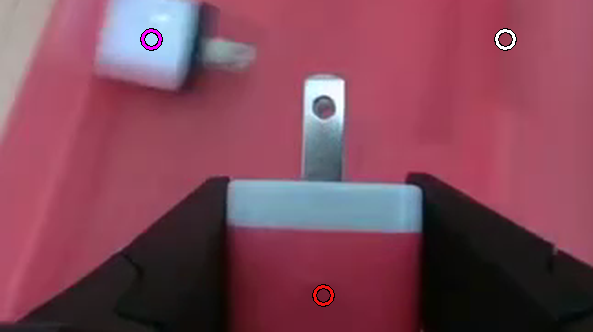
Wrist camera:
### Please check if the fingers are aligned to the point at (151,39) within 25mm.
no

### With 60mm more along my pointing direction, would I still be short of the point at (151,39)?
yes

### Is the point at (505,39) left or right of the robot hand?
right

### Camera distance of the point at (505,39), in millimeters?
about 273mm

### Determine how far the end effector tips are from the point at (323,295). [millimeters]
about 27mm

